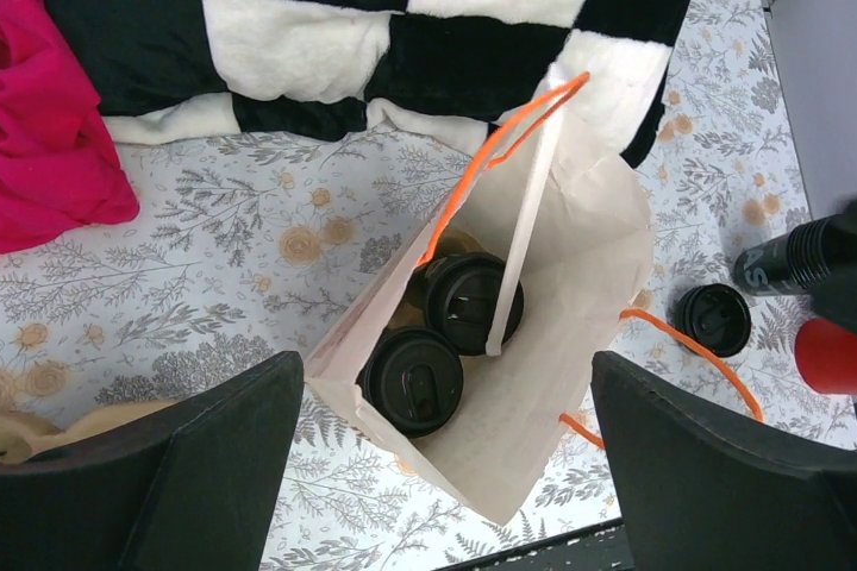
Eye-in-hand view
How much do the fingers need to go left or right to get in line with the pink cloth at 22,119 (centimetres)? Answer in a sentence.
The left/right displacement of the pink cloth at 22,119 relative to the tool tip is 33.4 centimetres to the left.

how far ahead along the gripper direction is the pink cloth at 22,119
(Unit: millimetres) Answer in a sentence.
The approach-axis offset between the TCP and the pink cloth at 22,119 is 270 millimetres.

